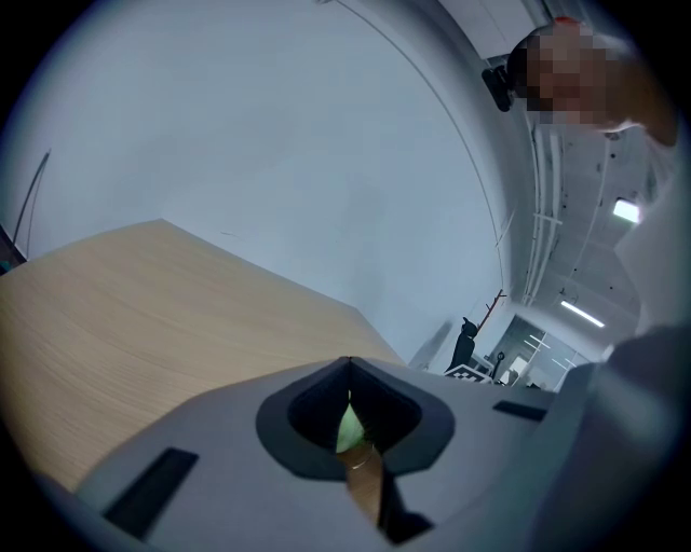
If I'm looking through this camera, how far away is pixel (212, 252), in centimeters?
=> 45.1 centimeters from the camera.
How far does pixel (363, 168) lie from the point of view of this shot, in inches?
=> It's roughly 24.8 inches from the lens.
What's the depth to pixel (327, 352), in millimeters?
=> Depth: 385 millimeters.
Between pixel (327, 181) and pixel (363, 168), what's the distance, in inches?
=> About 6.9 inches, straight-line.
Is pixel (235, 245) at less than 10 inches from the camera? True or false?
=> false
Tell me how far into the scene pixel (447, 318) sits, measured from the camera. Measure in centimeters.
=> The camera is 150.6 centimeters from pixel (447, 318).
